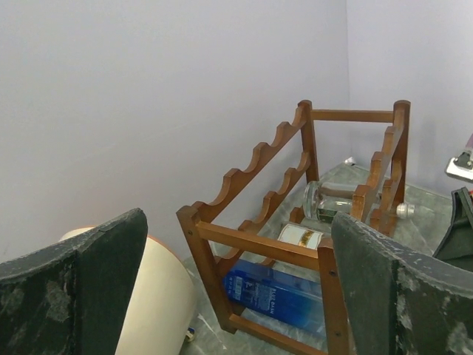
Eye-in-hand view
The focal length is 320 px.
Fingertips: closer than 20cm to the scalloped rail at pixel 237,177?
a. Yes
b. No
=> b
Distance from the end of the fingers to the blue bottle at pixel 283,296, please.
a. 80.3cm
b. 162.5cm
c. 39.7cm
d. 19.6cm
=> c
